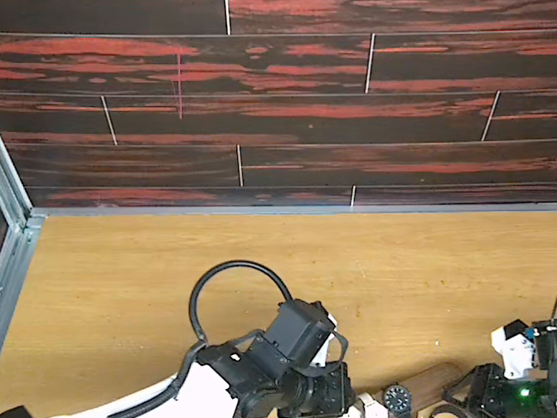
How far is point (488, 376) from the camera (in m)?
0.77
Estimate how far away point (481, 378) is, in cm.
78.9
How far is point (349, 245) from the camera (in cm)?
117.4
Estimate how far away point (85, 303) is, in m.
1.09
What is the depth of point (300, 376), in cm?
70.6
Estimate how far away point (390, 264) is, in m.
1.14
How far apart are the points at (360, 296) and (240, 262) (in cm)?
35.6
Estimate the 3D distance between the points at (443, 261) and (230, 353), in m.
0.63
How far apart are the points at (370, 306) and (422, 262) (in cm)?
15.2
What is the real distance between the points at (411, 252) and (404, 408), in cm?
38.5
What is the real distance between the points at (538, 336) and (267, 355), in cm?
32.3
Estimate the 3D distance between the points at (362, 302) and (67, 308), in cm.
52.6
